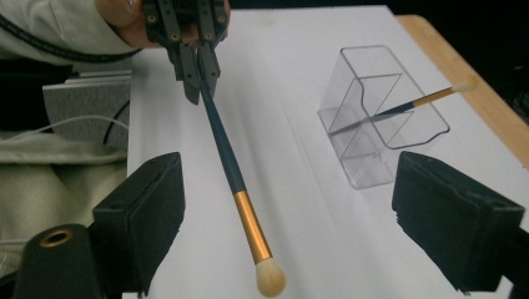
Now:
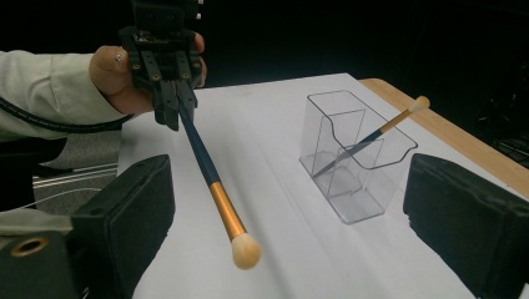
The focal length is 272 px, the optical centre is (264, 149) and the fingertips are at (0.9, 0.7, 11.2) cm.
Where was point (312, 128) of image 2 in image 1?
[339, 86]
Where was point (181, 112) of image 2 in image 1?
[203, 91]
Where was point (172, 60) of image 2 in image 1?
[193, 2]
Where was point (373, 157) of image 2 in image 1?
[397, 126]
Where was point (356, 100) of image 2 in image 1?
[393, 60]
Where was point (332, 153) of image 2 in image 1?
[355, 113]
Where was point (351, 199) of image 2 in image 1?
[364, 164]
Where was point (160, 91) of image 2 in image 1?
[179, 55]
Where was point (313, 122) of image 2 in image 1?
[342, 79]
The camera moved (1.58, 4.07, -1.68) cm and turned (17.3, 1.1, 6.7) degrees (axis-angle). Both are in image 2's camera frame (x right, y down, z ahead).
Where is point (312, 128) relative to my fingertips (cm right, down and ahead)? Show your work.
In image 1: (339, 86)
Lens distortion: small
Without the rotation = (339, 86) rotated by (-17.3, -1.1, -6.7) degrees = (329, 161)
Parallax in y = 161 - 128 = 33 px
Pixels from centre = 161 - 149 = 12 px
Depth = (focal length × move down - pixels from centre × move ahead) / parallax = (272 × 4.07 - 12 × (-1.68)) / 33 = (1107.04 - (-20.16)) / 33 = 1127.2 / 33 = 34.2 cm
Right of the camera = (x - centre x) × depth / focal length = (312 - 264) × 34.2 / 272 = 6.0 cm
Down from the camera = (y - centre y) × depth / focal length = (128 - 149) × 34.2 / 272 = -2.6 cm
From the fingertips = (right, down, depth) - fingertips = (6.0, -2.6, 34.2) - (0.9, 0.7, 11.2) = (5.1, -3.3, 23.0) cm
Between the fingers? no
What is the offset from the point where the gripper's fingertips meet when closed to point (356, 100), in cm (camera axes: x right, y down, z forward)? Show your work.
In image 1: (393, 60)
Lens distortion: small
Without the rotation = (393, 60) rotated by (-17.3, -1.1, -6.7) degrees = (374, 132)
Parallax in y = 132 - 100 = 32 px
Pixels from centre = 132 - 149 = -17 px
Depth = (focal length × move down - pixels from centre × move ahead) / parallax = (272 × 4.07 - (-17) × (-1.68)) / 32 = (1107.04 - 28.56) / 32 = 1078.48 / 32 = 33.7 cm
Right of the camera = (x - centre x) × depth / focal length = (356 - 264) × 33.7 / 272 = 11.4 cm
Down from the camera = (y - centre y) × depth / focal length = (100 - 149) × 33.7 / 272 = -6.1 cm
From the fingertips = (right, down, depth) - fingertips = (11.4, -6.1, 33.7) - (0.9, 0.7, 11.2) = (10.5, -6.8, 22.5) cm
Between the fingers? no
